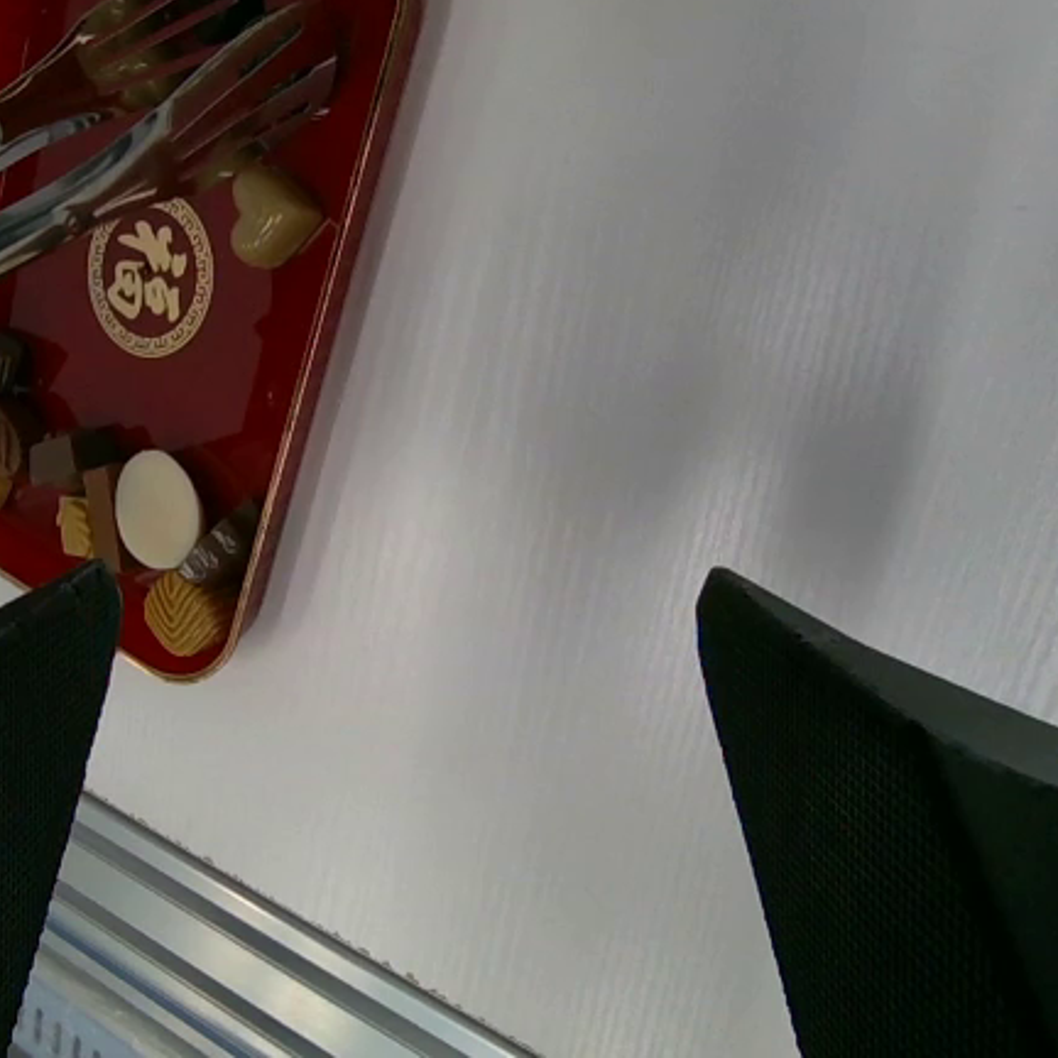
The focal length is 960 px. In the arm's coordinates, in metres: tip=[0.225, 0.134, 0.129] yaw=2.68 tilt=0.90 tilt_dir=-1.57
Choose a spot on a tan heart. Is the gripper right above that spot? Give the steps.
Tan heart: pixel (280, 219)
Where the gripper would land: (627, 501)
Error right in the image ≈ -0.101 m
Error up in the image ≈ 0.077 m
Image right, in the arm's axes = (cos(yaw), sin(yaw)) = (cos(2.68), sin(2.68)) = (-0.895, 0.445)
Image up, in the arm's axes = (-sin(yaw), cos(yaw)) = (-0.445, -0.895)
Move = error right × image right + error up × image up = -0.101 × (-0.895, 0.445) + 0.077 × (-0.445, -0.895) = (0.056, -0.114) m
New position = tip + move = (0.225, 0.134) + (0.056, -0.114) = (0.281, 0.020) m
Distance to move = √(0.056² + (-0.114)²) = 0.127 m
Lined up (within 0.02 m)? 0.127 ≥ 0.02, so no
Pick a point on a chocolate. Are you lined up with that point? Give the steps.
Chocolate: pixel (219, 557)
Where the gripper would land: (627, 501)
Error right in the image ≈ -0.121 m
Error up in the image ≈ -0.024 m
Image right, in the arm's axes = (cos(yaw), sin(yaw)) = (cos(2.68), sin(2.68)) = (-0.895, 0.445)
Image up, in the arm's axes = (-sin(yaw), cos(yaw)) = (-0.445, -0.895)
Move = error right × image right + error up × image up = -0.121 × (-0.895, 0.445) + (-0.024) × (-0.445, -0.895) = (0.119, -0.032) m
New position = tip + move = (0.225, 0.134) + (0.119, -0.032) = (0.344, 0.102) m
Distance to move = √(0.119² + (-0.032)²) = 0.123 m
Lined up (within 0.02 m)? 0.123 ≥ 0.02, so no
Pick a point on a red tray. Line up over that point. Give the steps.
Red tray: pixel (226, 397)
Where the gripper would land: (627, 501)
Error right in the image ≈ -0.131 m
Error up in the image ≈ 0.024 m
Image right, in the arm's axes = (cos(yaw), sin(yaw)) = (cos(2.68), sin(2.68)) = (-0.895, 0.445)
Image up, in the arm's axes = (-sin(yaw), cos(yaw)) = (-0.445, -0.895)
Move = error right × image right + error up × image up = -0.131 × (-0.895, 0.445) + 0.024 × (-0.445, -0.895) = (0.107, -0.080) m
New position = tip + move = (0.225, 0.134) + (0.107, -0.080) = (0.332, 0.054) m
Distance to move = √(0.107² + (-0.080)²) = 0.134 m
Lined up already (within 0.02 m)? 0.134 ≥ 0.02, so no
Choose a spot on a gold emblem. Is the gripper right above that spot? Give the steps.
Gold emblem: pixel (150, 260)
Where the gripper would land: (627, 501)
Error right in the image ≈ -0.160 m
Error up in the image ≈ 0.069 m
Image right, in the arm's axes = (cos(yaw), sin(yaw)) = (cos(2.68), sin(2.68)) = (-0.895, 0.445)
Image up, in the arm's axes = (-sin(yaw), cos(yaw)) = (-0.445, -0.895)
Move = error right × image right + error up × image up = -0.160 × (-0.895, 0.445) + 0.069 × (-0.445, -0.895) = (0.112, -0.133) m
New position = tip + move = (0.225, 0.134) + (0.112, -0.133) = (0.337, 0.001) m
Distance to move = √(0.112² + (-0.133)²) = 0.174 m
Lined up (within 0.02 m)? 0.174 ≥ 0.02, so no
